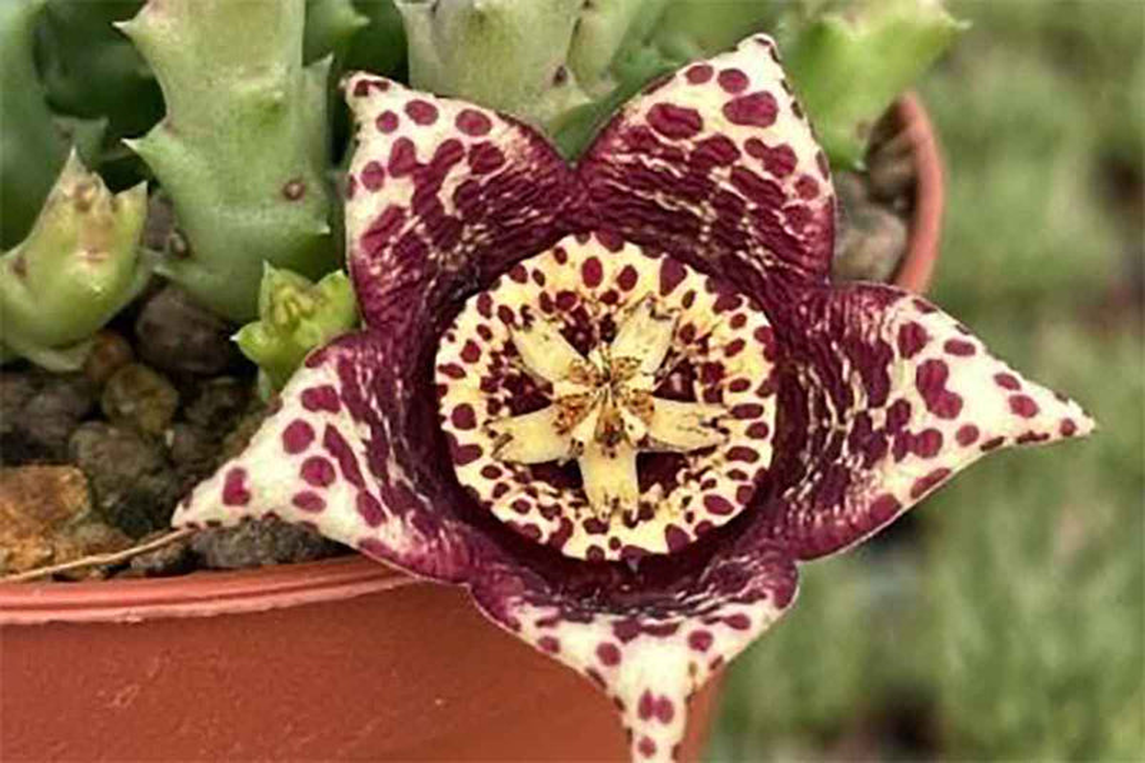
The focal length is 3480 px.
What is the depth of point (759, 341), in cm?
30.9
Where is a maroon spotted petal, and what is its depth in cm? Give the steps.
Position in the image: (889, 414)
Opposite edges: (760, 506), (1001, 362)
Span in the image = √((1001 - 760)² + (506 - 362)²) = 281 px
True span ≈ 2.4 cm
Distance = focal length × true span / span in the image = 3480 × 2.4 / 281 = 29.7 cm
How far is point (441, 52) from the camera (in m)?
0.313
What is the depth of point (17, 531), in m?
0.322
